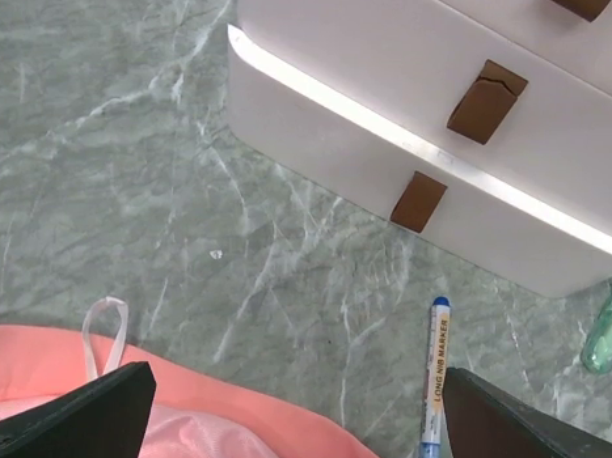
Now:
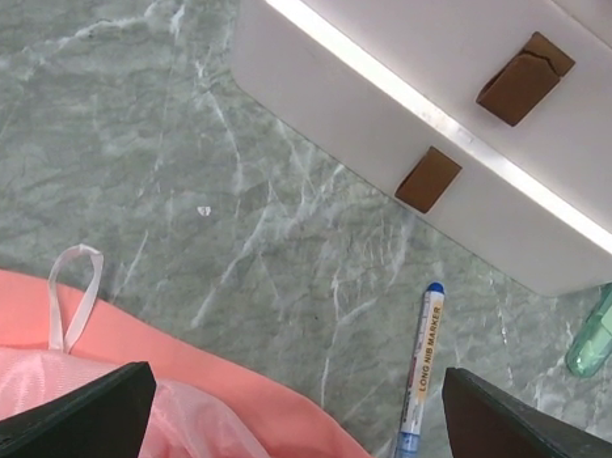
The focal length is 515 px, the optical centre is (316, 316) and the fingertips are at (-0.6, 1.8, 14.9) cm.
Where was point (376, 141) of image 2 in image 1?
[366, 173]
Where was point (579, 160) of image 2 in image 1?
[554, 167]
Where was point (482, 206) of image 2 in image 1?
[473, 220]
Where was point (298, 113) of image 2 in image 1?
[292, 156]
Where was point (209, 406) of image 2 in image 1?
[234, 432]
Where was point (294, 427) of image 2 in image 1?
[316, 446]
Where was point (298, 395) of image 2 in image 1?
[317, 416]
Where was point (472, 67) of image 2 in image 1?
[440, 97]
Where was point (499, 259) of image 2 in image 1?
[501, 268]
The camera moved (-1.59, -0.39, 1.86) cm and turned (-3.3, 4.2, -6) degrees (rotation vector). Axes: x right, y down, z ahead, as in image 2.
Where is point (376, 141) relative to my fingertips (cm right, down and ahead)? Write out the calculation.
Match in image 1: (366, 173)
Lens distortion: small
With the camera's turn undone = (366, 173) rotated by (3.3, -4.2, 6) degrees = (345, 146)
Disparity in x = 345 − 376 = -31 px
Pixels from centre = 345 − 316 = 29 px
Depth = (focal length × move right − pixels from centre × move ahead) ÷ disparity = (515 × (-1.59) − 29 × 1.86) ÷ (-31) = (-818.85 − 53.94) ÷ (-31) = -872.79 ÷ (-31) = 28.2 cm
Right of the camera = (x − centre x) × depth ÷ focal length = (376 − 316) × 28.2 ÷ 515 = 3.3 cm
Down from the camera = (y − centre y) × depth ÷ focal length = (141 − 316) × 28.2 ÷ 515 = -9.6 cm
From the fingertips = (right, down, depth) − fingertips = (3.3, -9.6, 28.2) − (-0.6, 1.8, 14.9) = (3.9, -11.4, 13.3) cm
Between the fingers? no
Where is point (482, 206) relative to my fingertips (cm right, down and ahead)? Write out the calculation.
Match in image 1: (473, 220)
Lens distortion: small
With the camera's turn undone = (473, 220) rotated by (3.3, -4.2, 6) degrees = (445, 206)
Disparity in x = 445 − 482 = -37 px
Pixels from centre = 445 − 316 = 129 px
Depth = (focal length × move right − pixels from centre × move ahead) ÷ disparity = (515 × (-1.59) − 129 × 1.86) ÷ (-37) = (-818.85 − 239.94) ÷ (-37) = -1058.79 ÷ (-37) = 28.6 cm
Right of the camera = (x − centre x) × depth ÷ focal length = (482 − 316) × 28.6 ÷ 515 = 9.2 cm
Down from the camera = (y − centre y) × depth ÷ focal length = (206 − 316) × 28.6 ÷ 515 = -6.1 cm
From the fingertips = (right, down, depth) − fingertips = (9.2, -6.1, 28.6) − (-0.6, 1.8, 14.9) = (9.8, -7.9, 13.7) cm
Between the fingers? no
